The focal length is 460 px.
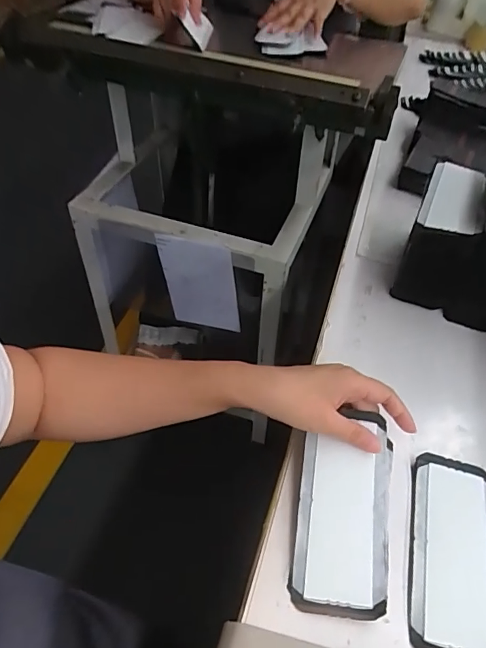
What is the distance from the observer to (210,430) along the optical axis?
3.961 ft

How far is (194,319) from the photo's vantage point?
3.208 ft

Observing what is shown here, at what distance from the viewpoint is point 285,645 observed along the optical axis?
12.31 inches

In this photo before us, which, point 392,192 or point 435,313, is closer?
point 435,313

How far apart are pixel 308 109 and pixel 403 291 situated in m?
0.34

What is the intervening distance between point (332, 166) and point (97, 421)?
0.84 meters

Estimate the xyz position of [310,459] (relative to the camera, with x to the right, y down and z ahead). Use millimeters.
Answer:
(59, 118, 389)

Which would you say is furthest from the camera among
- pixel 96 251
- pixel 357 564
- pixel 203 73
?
pixel 96 251

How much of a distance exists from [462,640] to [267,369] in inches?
9.93

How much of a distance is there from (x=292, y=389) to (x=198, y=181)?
79.3 cm

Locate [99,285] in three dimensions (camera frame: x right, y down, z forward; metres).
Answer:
(-0.297, -0.076, 1.000)

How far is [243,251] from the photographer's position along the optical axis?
822mm

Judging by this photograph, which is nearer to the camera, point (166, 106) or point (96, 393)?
point (96, 393)

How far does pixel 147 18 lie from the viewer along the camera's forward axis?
846mm

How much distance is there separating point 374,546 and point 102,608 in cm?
28.9

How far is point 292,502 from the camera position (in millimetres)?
377

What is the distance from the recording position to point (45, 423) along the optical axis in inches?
16.12

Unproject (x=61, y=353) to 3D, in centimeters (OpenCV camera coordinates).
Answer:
(-16.4, 2.9, 43.2)

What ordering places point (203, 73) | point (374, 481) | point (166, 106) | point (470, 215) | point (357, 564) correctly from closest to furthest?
point (357, 564)
point (374, 481)
point (470, 215)
point (203, 73)
point (166, 106)

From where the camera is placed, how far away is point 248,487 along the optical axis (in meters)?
1.22

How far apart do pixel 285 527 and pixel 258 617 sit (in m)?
0.07

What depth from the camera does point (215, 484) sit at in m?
1.23

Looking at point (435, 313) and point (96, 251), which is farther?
point (96, 251)
